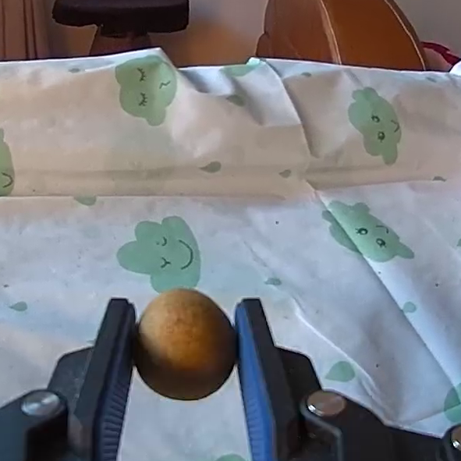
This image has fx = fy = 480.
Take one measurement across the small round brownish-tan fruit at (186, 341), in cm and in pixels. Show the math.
Real size ≈ 2.7 cm
Endpoints: (181, 400), (192, 289)
Size in the image = √((192 - 181)² + (400 - 289)²) = 112 px
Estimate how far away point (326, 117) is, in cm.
34.0
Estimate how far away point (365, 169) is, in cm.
33.4
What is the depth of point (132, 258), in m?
0.252
